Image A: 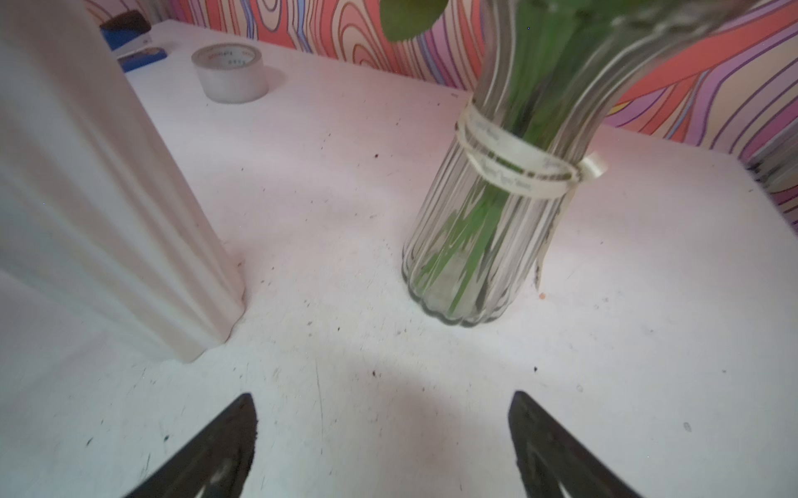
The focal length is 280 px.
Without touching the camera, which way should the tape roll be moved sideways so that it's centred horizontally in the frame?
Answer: right
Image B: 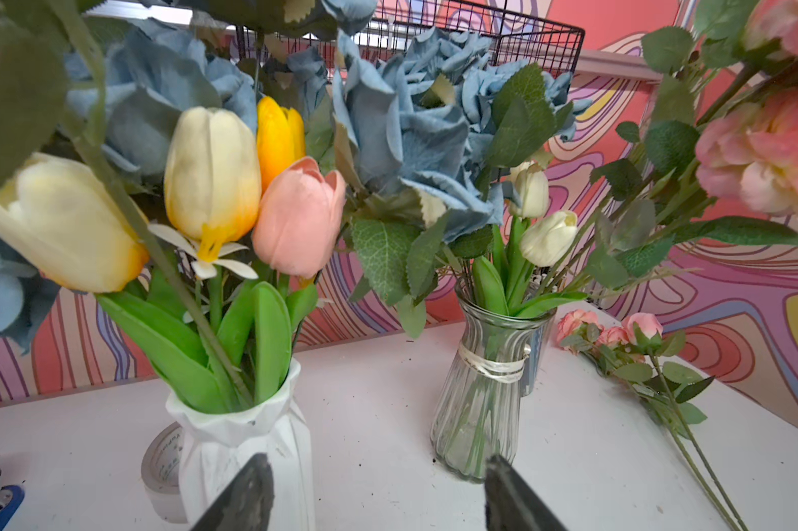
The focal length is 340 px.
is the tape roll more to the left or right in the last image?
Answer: left
